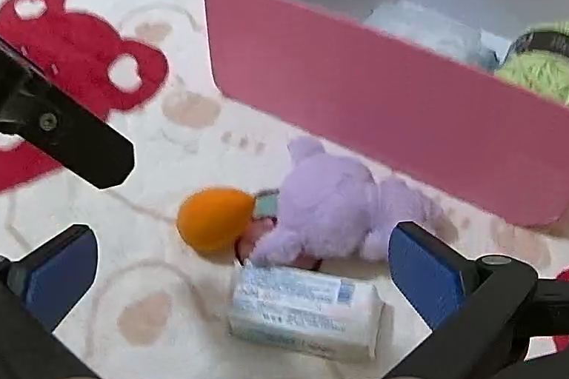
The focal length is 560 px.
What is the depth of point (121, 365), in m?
0.270
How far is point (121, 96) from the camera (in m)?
0.428
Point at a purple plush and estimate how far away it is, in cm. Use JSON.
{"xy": [335, 203], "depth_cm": 30.5}
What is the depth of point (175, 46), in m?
0.469
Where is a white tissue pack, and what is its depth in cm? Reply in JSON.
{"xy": [305, 310], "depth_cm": 27.3}
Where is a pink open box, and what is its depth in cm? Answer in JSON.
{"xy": [394, 106], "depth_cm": 32.9}
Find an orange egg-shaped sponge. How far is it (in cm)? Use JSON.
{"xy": [216, 217], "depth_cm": 31.1}
